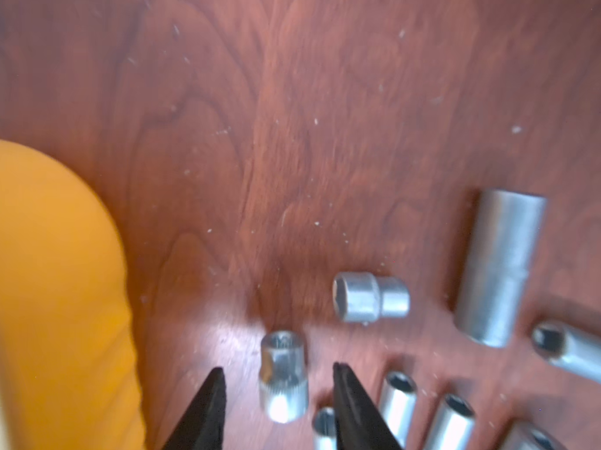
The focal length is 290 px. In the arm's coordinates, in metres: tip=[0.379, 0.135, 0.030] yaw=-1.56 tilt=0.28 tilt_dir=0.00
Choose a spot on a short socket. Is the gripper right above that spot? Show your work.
Short socket: pixel (283, 382)
Where the gripper would land: (287, 375)
Offset right in the picture ≈ -0.001 m
Offset up in the picture ≈ -0.003 m
Picture right, in the arm's axes = (cos(yaw), sin(yaw)) = (cos(-1.56), sin(-1.56)) = (0.011, -1.000)
Picture up, in the arm's axes = (-sin(yaw), cos(yaw)) = (1.000, 0.011)
Move = offset right × picture right + offset up × picture up = -0.001 × (0.011, -1.000) + (-0.003) × (1.000, 0.011) = (-0.003, 0.001) m
Target = tip + move = (0.379, 0.135) + (-0.003, 0.001) = (0.376, 0.136) m
Distance to move = √((-0.003)² + 0.001²) = 0.003 m
Lined up (within 0.02 m)? 0.003 < 0.02, so yes
